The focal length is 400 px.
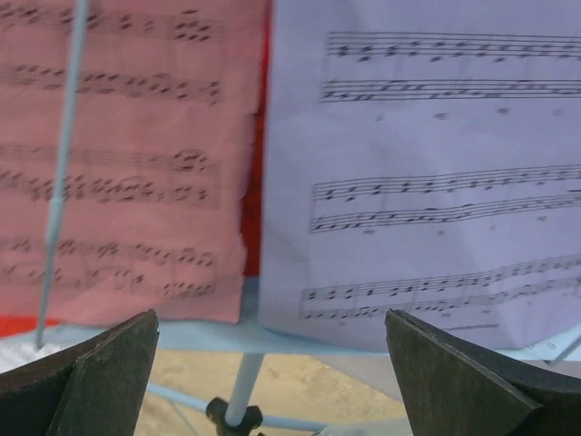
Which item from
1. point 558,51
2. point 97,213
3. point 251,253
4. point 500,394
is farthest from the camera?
point 251,253

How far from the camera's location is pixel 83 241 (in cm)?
18.1

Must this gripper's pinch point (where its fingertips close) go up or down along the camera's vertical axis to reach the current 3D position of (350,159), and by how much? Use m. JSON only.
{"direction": "up", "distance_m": 0.060}

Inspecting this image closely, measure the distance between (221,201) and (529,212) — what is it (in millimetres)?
144

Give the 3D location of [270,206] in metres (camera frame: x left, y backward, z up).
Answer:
(0.008, -0.152, 0.004)

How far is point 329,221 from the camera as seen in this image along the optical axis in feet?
0.527

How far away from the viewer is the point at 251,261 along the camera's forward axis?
19.9 cm

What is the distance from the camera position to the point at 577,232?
0.671ft

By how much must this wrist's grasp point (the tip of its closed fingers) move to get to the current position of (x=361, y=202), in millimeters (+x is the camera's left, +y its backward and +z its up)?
(-36, -15, 44)

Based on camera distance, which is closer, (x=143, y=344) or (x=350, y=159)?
(x=143, y=344)

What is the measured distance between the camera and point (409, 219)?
17.0 cm

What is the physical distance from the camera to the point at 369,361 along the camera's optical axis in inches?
28.27

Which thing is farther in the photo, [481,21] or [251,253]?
[251,253]

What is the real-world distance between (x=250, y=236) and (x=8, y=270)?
0.391 ft

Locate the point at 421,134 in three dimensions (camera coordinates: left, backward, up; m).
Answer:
(-0.050, -0.152, 0.032)

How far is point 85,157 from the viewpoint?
161 millimetres

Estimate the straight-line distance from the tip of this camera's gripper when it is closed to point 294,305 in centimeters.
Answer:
4.0

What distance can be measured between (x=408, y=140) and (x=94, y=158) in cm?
12.7

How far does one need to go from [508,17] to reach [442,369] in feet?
0.398

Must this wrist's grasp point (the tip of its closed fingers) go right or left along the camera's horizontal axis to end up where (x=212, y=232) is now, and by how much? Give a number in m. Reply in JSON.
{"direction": "left", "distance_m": 0.029}

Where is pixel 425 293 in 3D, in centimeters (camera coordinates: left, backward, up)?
(-6.6, -19.5, -3.7)

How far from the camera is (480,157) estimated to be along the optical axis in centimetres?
16.5

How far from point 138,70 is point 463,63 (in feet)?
0.389

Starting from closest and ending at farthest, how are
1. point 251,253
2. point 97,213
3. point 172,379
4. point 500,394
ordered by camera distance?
point 500,394 → point 97,213 → point 251,253 → point 172,379

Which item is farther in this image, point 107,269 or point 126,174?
point 107,269

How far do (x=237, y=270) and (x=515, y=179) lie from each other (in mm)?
134

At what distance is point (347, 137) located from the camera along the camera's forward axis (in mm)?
145
